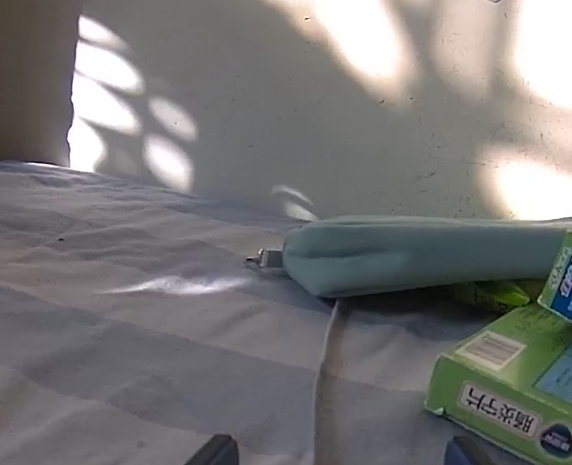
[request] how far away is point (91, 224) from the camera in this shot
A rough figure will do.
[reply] Approximately 399 mm
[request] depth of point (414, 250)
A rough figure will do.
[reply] Approximately 306 mm
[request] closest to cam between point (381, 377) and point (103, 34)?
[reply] Point (381, 377)
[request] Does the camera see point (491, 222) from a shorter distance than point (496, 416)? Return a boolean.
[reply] False
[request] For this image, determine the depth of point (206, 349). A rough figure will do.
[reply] Approximately 263 mm
